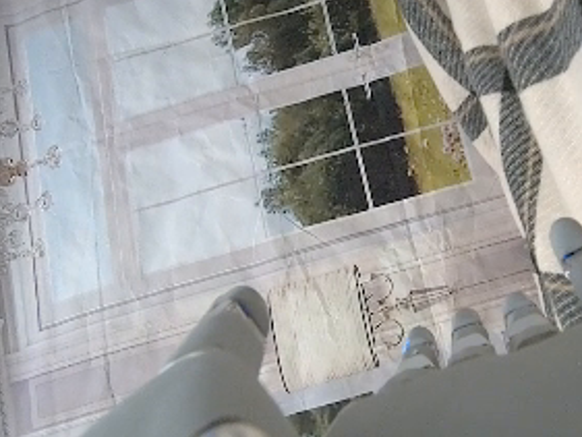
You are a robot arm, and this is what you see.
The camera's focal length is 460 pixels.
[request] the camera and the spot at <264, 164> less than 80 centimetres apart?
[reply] Yep
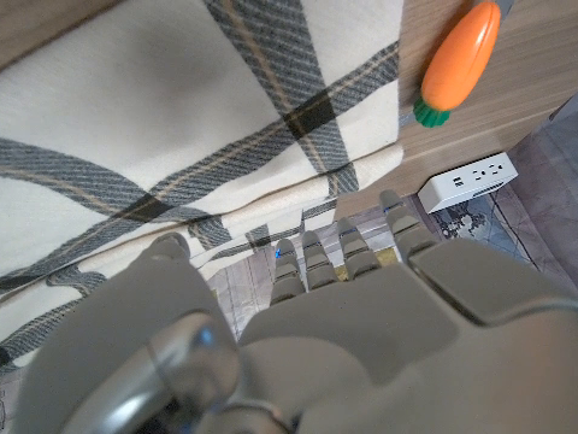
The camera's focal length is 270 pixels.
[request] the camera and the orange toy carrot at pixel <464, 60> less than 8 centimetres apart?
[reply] Nope
